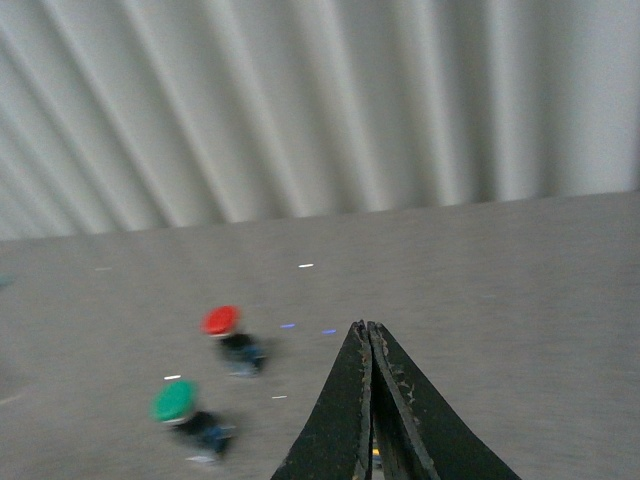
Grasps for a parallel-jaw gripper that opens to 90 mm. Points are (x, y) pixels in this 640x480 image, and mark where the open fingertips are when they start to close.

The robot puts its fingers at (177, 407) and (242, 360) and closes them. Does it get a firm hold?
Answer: No

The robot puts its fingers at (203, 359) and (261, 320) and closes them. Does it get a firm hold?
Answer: Yes

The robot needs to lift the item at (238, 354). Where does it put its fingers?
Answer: [[209, 355], [256, 324]]

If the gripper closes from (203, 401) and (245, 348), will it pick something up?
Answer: No

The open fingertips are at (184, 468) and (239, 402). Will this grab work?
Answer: No

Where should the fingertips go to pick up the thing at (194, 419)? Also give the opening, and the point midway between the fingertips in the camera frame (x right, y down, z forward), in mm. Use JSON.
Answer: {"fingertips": [[162, 446], [217, 396]], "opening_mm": 58, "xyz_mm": [-112, 152, 343]}

